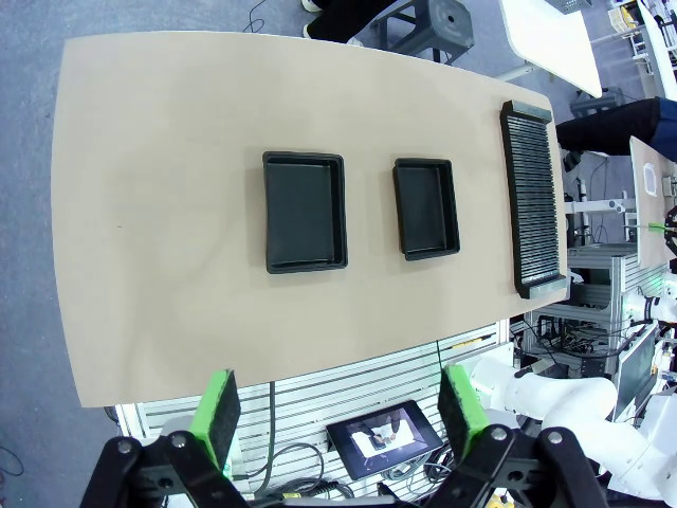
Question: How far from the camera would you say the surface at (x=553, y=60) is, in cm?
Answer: roughly 97.0 cm

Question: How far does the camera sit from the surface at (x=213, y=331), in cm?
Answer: roughly 56.8 cm

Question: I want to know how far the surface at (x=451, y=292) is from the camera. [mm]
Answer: roughly 778 mm

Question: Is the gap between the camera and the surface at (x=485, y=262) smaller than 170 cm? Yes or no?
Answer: yes

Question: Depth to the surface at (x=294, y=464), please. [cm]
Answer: roughly 78.7 cm

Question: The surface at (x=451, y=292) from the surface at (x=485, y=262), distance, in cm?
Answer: roughly 12.0 cm

